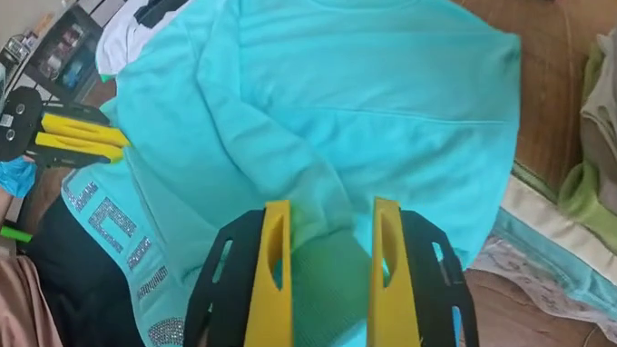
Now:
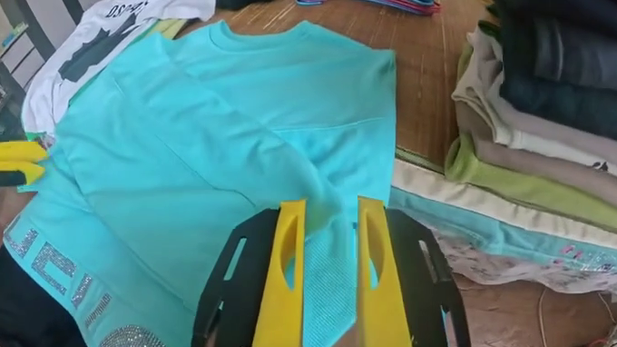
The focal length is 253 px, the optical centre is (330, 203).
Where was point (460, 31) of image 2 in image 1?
[585, 26]
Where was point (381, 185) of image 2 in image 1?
[490, 205]
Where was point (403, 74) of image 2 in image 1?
[527, 67]
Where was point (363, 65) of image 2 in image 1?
[484, 48]
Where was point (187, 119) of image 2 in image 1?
[270, 82]
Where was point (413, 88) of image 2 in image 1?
[535, 87]
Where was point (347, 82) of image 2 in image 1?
[464, 65]
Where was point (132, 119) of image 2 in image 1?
[209, 75]
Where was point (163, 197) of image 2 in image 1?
[235, 174]
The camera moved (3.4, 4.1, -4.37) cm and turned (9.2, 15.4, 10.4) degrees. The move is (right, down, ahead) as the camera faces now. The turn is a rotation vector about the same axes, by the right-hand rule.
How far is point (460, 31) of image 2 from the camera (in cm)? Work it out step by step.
Same point in image 1: (585, 26)
Lens distortion: too large to triangulate
Estimated depth ≈ 50.8 cm
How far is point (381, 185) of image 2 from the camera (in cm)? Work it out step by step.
Same point in image 1: (490, 205)
Lens distortion: too large to triangulate
Estimated depth ≈ 29.4 cm
